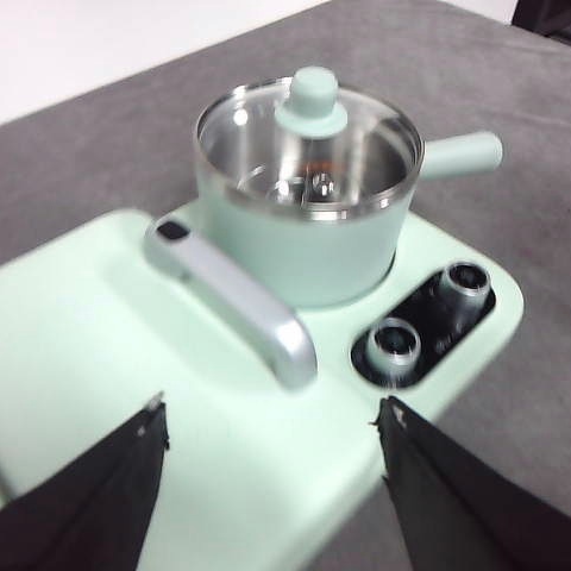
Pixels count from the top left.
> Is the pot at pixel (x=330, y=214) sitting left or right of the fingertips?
right
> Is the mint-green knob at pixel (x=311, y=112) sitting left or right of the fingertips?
right
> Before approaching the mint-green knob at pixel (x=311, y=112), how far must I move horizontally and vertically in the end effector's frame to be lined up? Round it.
right: 2 cm, up: 5 cm
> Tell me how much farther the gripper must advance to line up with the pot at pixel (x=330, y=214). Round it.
21 cm
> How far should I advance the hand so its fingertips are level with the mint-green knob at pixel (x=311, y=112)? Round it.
26 cm
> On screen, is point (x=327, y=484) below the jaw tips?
yes
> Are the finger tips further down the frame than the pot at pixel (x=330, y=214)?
yes
